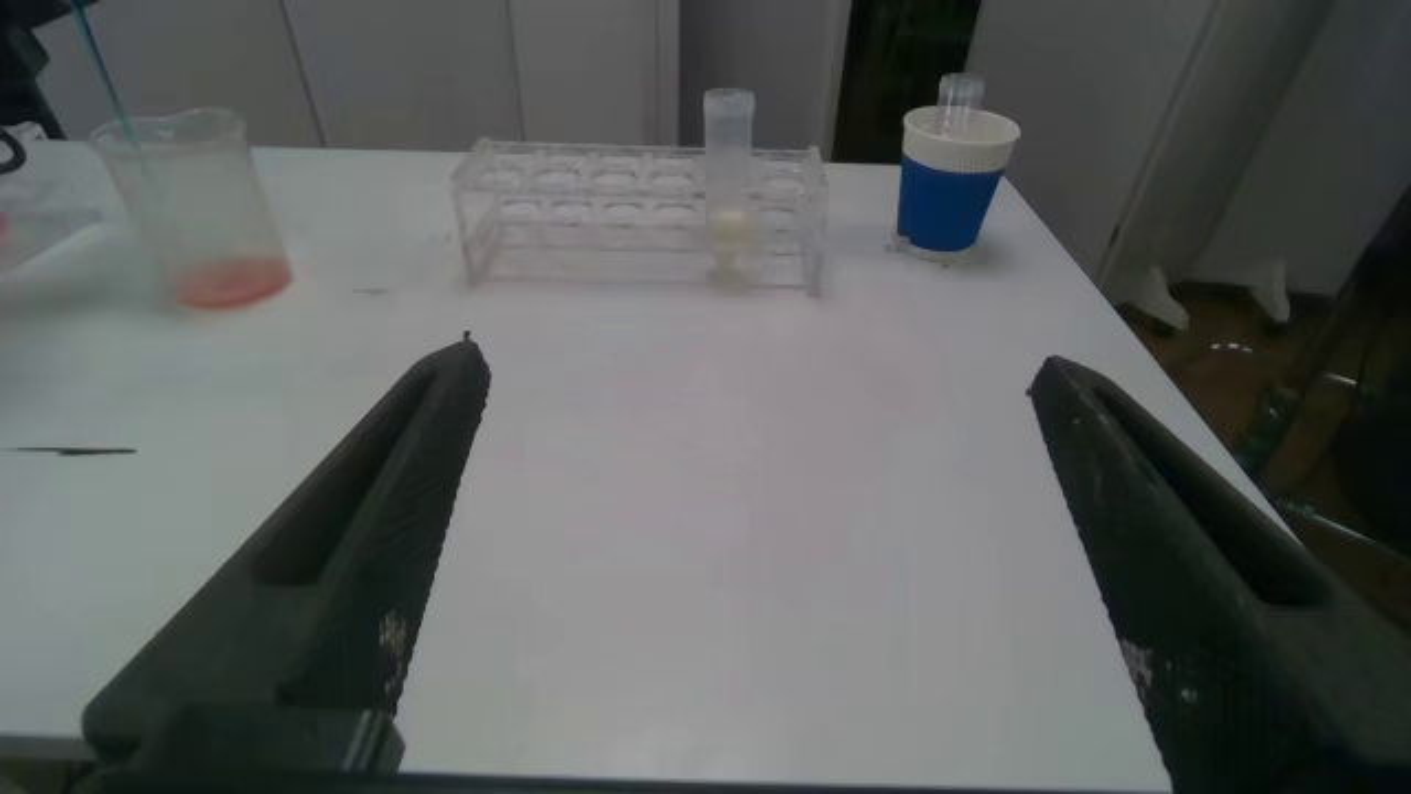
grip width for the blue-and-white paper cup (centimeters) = 6.2
